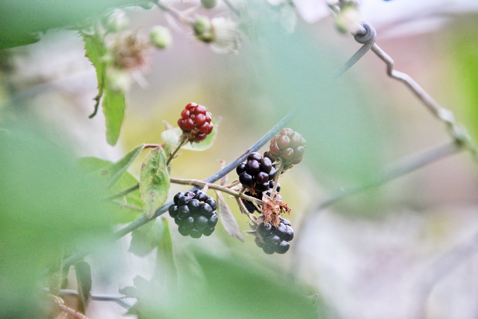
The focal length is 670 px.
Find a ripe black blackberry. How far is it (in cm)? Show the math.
Location: (194, 213)
Edges: (175, 195), (212, 231)
Span in pixels = √((212 − 175)² + (231 − 195)²) = 52 px
Real span ≈ 1.8 cm
Depth = focal length × real span / span in pixels = 670 × 1.8 / 52 = 23.2 cm
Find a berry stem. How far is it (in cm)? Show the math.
Location: (216, 188)
Edges: (170, 177), (263, 202)
Span in pixels = √((263 − 170)² + (202 − 177)²) = 96 px
Real span ≈ 3.4 cm
Depth = focal length × real span / span in pixels = 670 × 3.4 / 96 = 23.7 cm
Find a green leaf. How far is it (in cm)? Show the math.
Location: (154, 181)
Edges: (150, 217), (156, 147)
Span in pixels = √((156 − 150)² + (217 − 147)²) = 70 px
Real span ≈ 2.5 cm
Depth = focal length × real span / span in pixels = 670 × 2.5 / 70 = 23.9 cm
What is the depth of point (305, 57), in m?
0.181
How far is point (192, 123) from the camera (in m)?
0.253
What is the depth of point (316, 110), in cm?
17.4
